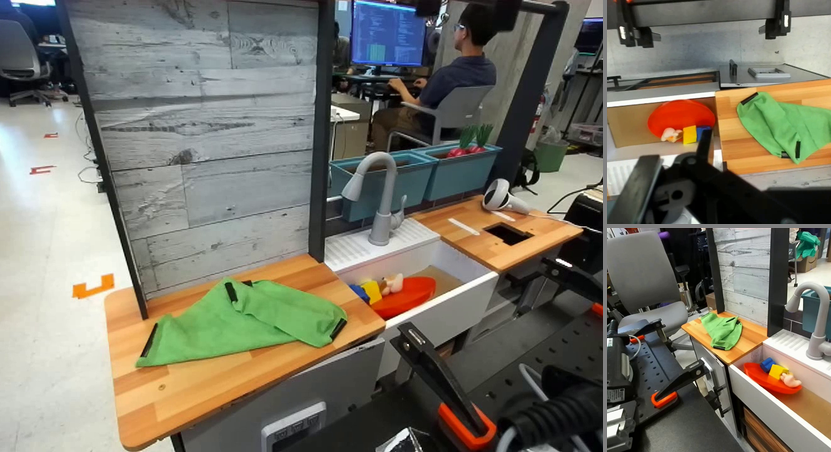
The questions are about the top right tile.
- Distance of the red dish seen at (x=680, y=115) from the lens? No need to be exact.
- ~0.66 m
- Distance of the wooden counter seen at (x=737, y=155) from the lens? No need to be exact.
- ~0.63 m
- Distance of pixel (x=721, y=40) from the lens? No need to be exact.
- ~1.15 m
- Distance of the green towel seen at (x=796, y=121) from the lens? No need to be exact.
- ~0.59 m
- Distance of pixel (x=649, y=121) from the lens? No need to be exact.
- ~0.66 m
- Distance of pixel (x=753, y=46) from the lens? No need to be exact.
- ~1.15 m
